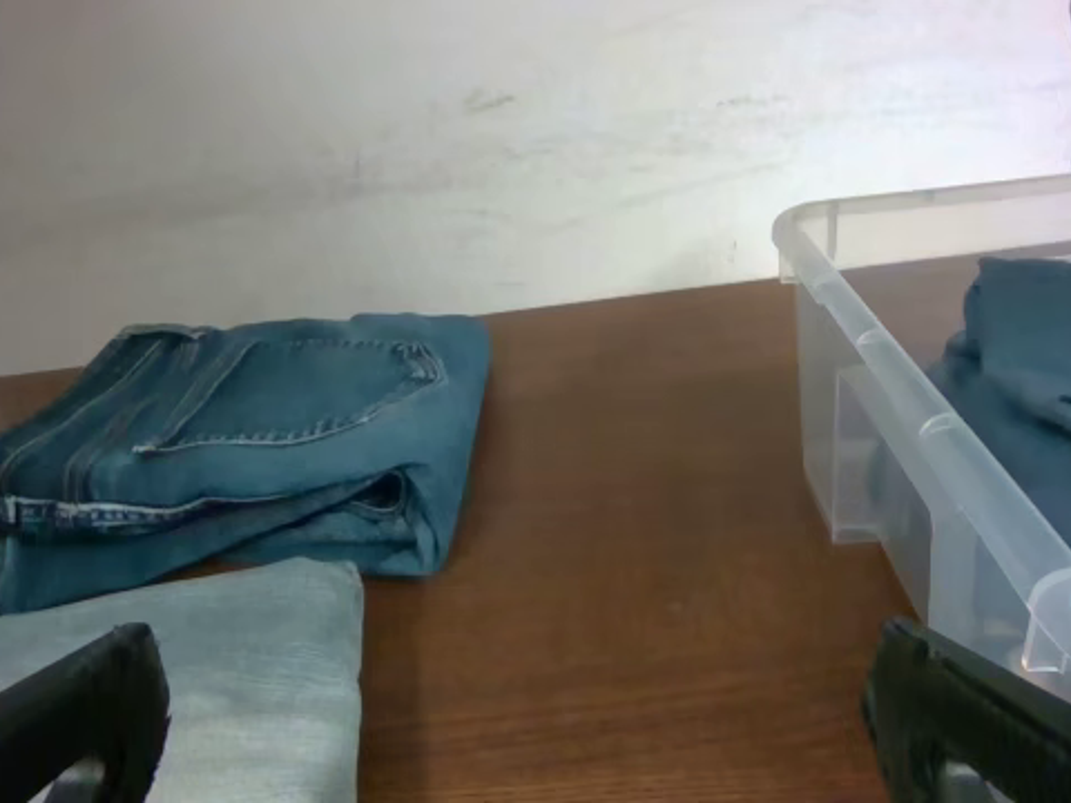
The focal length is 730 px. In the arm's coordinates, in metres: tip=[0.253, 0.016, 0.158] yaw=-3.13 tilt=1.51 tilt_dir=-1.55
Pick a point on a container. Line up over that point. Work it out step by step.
Container: pixel (958, 514)
Going straight down, the gripper lands: below the picture
Error right in the picture: about 0.102 m
Error up in the picture: about 0.074 m
Picture right, in the arm's axes = (cos(yaw), sin(yaw)) = (cos(-3.13), sin(-3.13)) = (-1.000, -0.012)
Picture up, in the arm's axes = (-sin(yaw), cos(yaw)) = (0.012, -1.000)
Move = error right * picture right + error up * picture up = 0.102 * (-1.000, -0.012) + 0.074 * (0.012, -1.000) = (-0.101, -0.075) m
Goal = tip + move = (0.253, 0.016) + (-0.101, -0.075) = (0.152, -0.059) m
Length of the move = sqrt((-0.101)^2 + (-0.075)^2) = 0.126 m
Already lined up (within 0.02 m)? 0.126 >= 0.02, so no
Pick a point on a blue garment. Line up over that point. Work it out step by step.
Blue garment: pixel (248, 444)
Going straight down, the gripper lands: below the picture
Error right in the picture: about -0.156 m
Error up in the picture: about 0.247 m
Picture right, in the arm's axes = (cos(yaw), sin(yaw)) = (cos(-3.13), sin(-3.13)) = (-1.000, -0.012)
Picture up, in the arm's axes = (-sin(yaw), cos(yaw)) = (0.012, -1.000)
Move = error right * picture right + error up * picture up = -0.156 * (-1.000, -0.012) + 0.247 * (0.012, -1.000) = (0.159, -0.245) m
Goal = tip + move = (0.253, 0.016) + (0.159, -0.245) = (0.412, -0.229) m
Length of the move = sqrt(0.159^2 + (-0.245)^2) = 0.292 m
Already lined up (within 0.02 m)? 0.292 >= 0.02, so no
